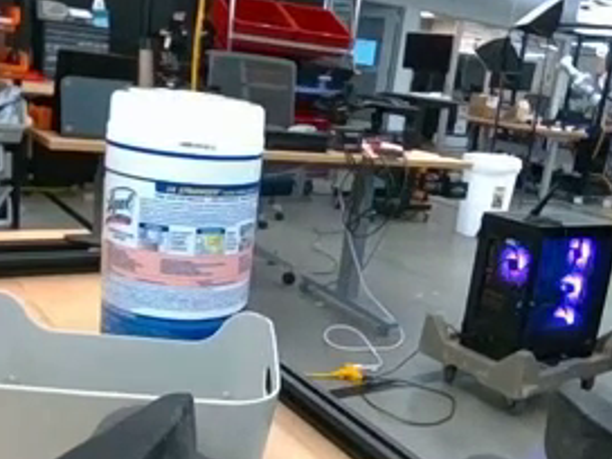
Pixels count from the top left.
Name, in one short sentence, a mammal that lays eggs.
The platypus is a mammal that lays eggs.
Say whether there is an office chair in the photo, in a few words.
Yes, there is one.
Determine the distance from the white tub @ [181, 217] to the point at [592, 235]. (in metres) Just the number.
2.61
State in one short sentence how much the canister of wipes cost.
I can't tell from the photo what the canister cost.
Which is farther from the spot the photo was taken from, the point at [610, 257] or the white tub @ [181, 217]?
point at [610, 257]
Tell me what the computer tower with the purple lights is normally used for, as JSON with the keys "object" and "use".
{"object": "computer tower", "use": "running software and processing data"}
